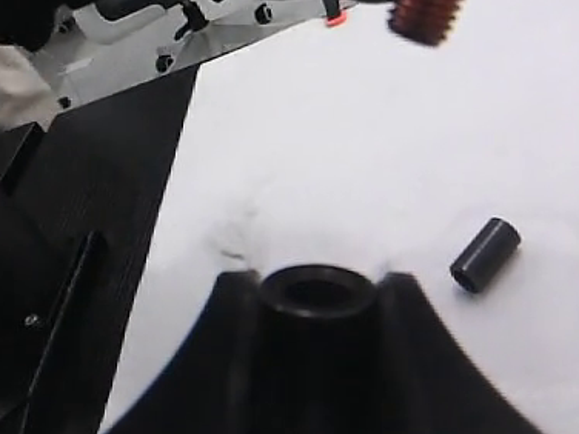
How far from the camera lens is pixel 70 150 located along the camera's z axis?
666 millimetres

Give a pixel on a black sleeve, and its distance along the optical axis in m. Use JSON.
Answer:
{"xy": [313, 382], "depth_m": 0.107}

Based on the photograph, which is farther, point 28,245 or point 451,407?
point 28,245

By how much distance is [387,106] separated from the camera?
50.1 centimetres

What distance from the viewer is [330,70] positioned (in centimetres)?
57.0

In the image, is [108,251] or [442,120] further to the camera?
[108,251]

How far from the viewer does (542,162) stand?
0.401 meters

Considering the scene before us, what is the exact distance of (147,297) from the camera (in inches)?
18.35

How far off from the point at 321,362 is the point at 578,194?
11.97 inches

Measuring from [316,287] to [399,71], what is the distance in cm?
43.2

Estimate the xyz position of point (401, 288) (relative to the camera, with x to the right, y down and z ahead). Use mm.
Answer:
(16, 10, 113)

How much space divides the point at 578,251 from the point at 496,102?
0.442ft

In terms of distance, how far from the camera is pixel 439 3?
99mm

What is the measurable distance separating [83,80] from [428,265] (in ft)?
8.203

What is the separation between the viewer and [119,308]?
47.1 centimetres

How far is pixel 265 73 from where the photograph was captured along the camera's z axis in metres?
0.611

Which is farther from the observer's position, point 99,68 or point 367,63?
point 99,68

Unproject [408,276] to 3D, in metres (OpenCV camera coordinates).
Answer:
(0.060, 0.030, 0.385)
